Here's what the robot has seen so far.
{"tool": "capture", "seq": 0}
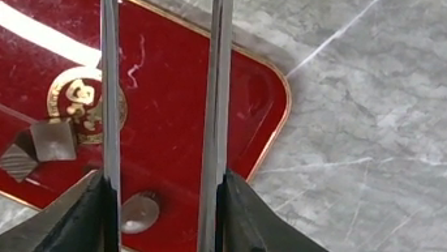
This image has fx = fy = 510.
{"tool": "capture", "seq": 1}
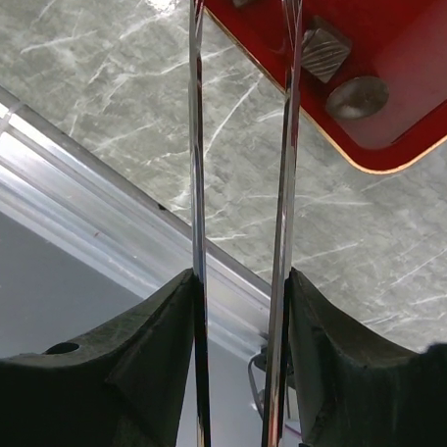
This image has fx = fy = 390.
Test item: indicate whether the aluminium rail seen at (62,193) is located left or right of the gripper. Left.
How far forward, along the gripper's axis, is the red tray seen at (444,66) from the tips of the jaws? 14.4 cm.
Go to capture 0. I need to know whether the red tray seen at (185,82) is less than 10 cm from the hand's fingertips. Nope.
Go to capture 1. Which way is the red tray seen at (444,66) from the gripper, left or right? Right.
